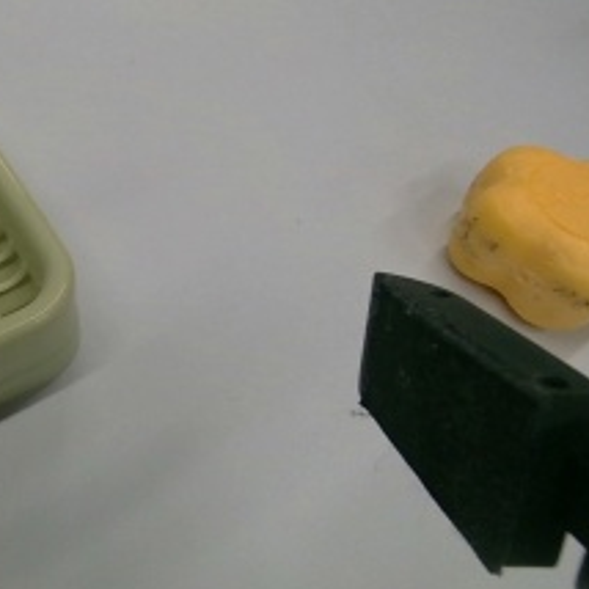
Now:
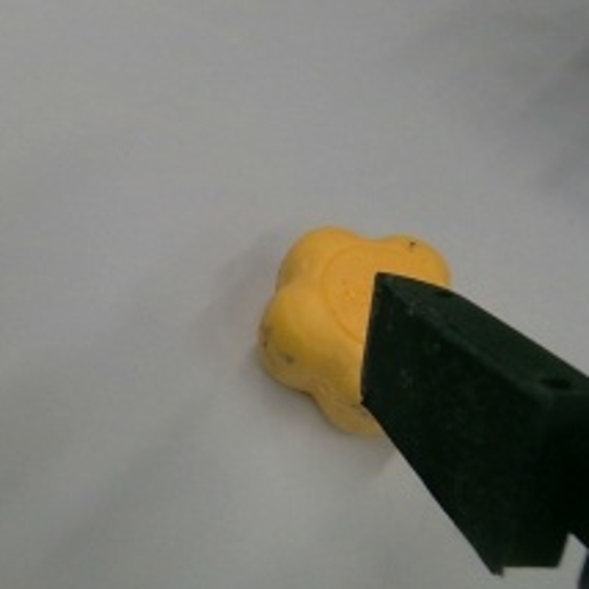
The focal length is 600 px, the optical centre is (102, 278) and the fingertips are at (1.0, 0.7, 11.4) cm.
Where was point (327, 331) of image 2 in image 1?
[536, 220]
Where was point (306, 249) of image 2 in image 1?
[510, 160]
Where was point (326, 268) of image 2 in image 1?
[531, 174]
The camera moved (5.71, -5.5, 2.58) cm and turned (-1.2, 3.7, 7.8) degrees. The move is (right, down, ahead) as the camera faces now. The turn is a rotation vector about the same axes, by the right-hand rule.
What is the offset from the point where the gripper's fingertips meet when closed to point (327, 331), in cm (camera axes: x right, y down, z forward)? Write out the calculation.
Match in image 1: (536, 220)
Lens distortion: small
Corrected for the turn = (536, 220) rotated by (1.2, -3.7, -7.8) degrees = (469, 156)
Shift in y = 156 - 331 = -175 px
Pixels from centre = 156 - 278 = -122 px
Depth = (focal length * move down - pixels from centre * move ahead) / shift = (600 * (-5.5) - (-122) * 2.58) / (-175) = (-3300 - (-314.76)) / (-175) = -2985.24 / (-175) = 17.1 cm
Right of the camera = (x - centre x) * depth / focal length = (327 - 102) * 17.1 / 600 = 6.4 cm
Down from the camera = (y - centre y) * depth / focal length = (331 - 278) * 17.1 / 600 = 1.5 cm
Offset = (right, down, depth) - fingertips = (6.4, 1.5, 17.1) - (1.0, 0.7, 11.4) = (5.4, 0.8, 5.7) cm
Between the fingers? no
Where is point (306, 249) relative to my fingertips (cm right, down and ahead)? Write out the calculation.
Match in image 1: (510, 160)
Lens distortion: small
Corrected for the turn = (510, 160) rotated by (1.2, -3.7, -7.8) degrees = (438, 102)
Shift in y = 102 - 249 = -147 px
Pixels from centre = 102 - 278 = -176 px
Depth = (focal length * move down - pixels from centre * move ahead) / shift = (600 * (-5.5) - (-176) * 2.58) / (-147) = (-3300 - (-454.08)) / (-147) = -2845.92 / (-147) = 19.4 cm
Right of the camera = (x - centre x) * depth / focal length = (306 - 102) * 19.4 / 600 = 6.6 cm
Down from the camera = (y - centre y) * depth / focal length = (249 - 278) * 19.4 / 600 = -0.9 cm
Offset = (right, down, depth) - fingertips = (6.6, -0.9, 19.4) - (1.0, 0.7, 11.4) = (5.6, -1.6, 8.0) cm
Between the fingers? no
